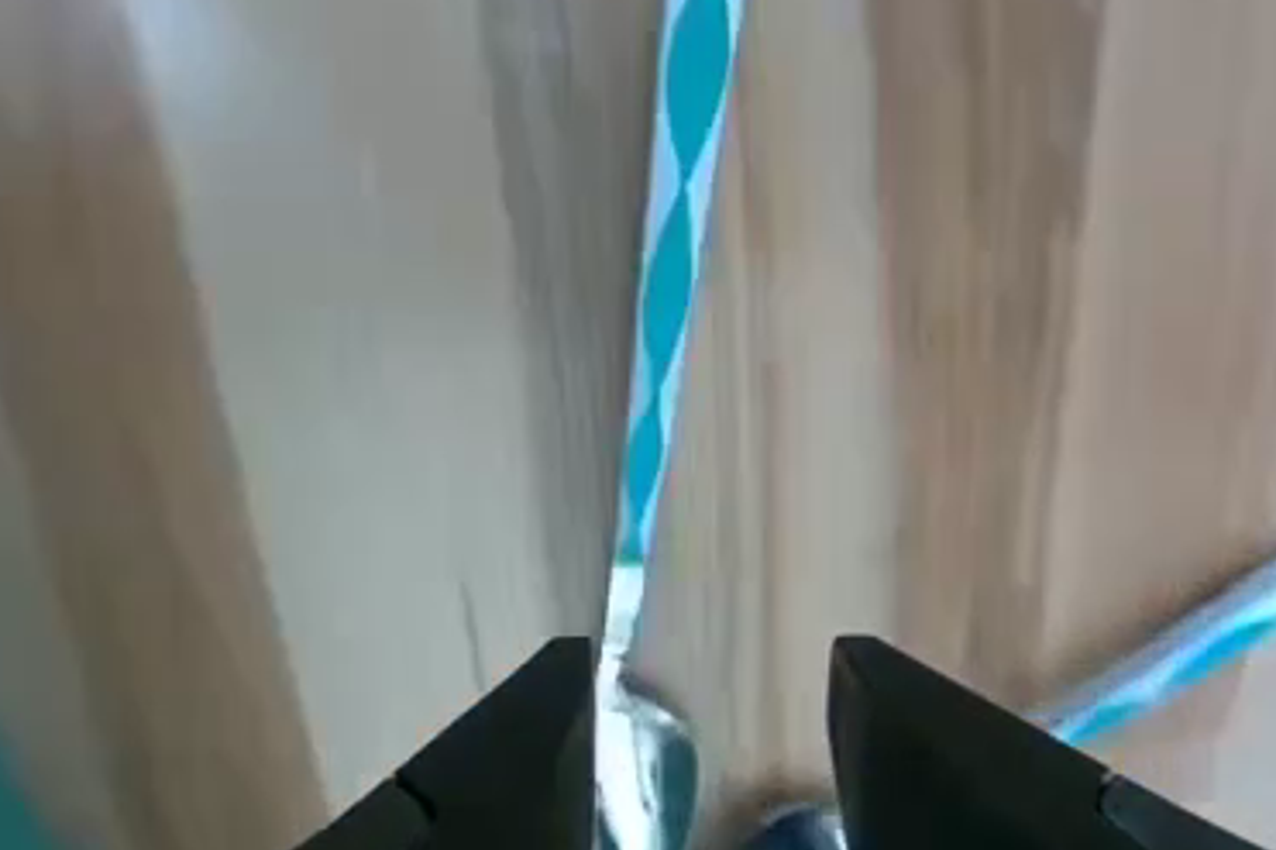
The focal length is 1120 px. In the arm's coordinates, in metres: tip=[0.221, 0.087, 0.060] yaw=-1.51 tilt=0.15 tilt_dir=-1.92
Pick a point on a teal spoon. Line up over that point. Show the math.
Teal spoon: at (665, 414)
Spot straight below the gripper: (619, 450)
Gap right in the picture ≈ 0.007 m
Gap up in the picture ≈ 0.006 m
Picture right, in the arm's axes = (cos(yaw), sin(yaw)) = (cos(-1.51), sin(-1.51)) = (0.061, -0.998)
Picture up, in the arm's axes = (-sin(yaw), cos(yaw)) = (0.998, 0.061)
Move = gap right * picture right + gap up * picture up = 0.007 * (0.061, -0.998) + 0.006 * (0.998, 0.061) = (0.006, -0.007) m
New position = tip + move = (0.221, 0.087) + (0.006, -0.007) = (0.227, 0.080) m
Distance to move = sqrt(0.006^2 + (-0.007)^2) = 0.009 m
Lined up before moving (within 0.02 m)? 0.009 < 0.02, so yes
